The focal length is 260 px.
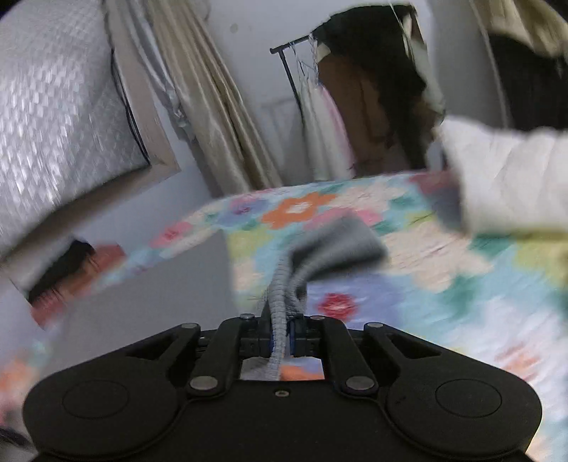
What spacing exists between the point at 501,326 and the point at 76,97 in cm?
148.0

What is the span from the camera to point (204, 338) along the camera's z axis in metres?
0.09

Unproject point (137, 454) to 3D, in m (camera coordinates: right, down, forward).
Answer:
(-0.026, 0.037, 0.031)

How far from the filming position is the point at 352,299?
0.18 m

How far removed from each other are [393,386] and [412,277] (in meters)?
0.15

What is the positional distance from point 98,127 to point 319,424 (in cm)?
140.6

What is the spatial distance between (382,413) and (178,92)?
52.63 inches

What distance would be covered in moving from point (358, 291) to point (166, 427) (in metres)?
0.17

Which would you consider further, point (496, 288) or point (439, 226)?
point (439, 226)

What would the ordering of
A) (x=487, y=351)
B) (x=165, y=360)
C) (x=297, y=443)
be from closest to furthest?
(x=297, y=443) < (x=165, y=360) < (x=487, y=351)

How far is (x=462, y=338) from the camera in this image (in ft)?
0.44

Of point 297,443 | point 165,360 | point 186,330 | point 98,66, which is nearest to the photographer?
point 297,443

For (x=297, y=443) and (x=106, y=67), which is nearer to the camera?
(x=297, y=443)

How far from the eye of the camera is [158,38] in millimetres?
867

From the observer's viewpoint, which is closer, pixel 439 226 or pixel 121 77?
pixel 439 226

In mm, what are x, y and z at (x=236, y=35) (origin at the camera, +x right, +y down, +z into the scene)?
(-219, -1059, 997)

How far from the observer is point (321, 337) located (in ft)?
0.30

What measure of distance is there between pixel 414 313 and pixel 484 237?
10.5cm

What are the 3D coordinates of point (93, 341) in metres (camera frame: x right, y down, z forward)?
(-0.208, 0.106, 0.227)

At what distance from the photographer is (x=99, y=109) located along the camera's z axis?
93.6cm

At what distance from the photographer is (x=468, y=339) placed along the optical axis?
133mm

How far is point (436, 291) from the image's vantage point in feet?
0.54

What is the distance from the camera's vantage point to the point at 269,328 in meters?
0.10
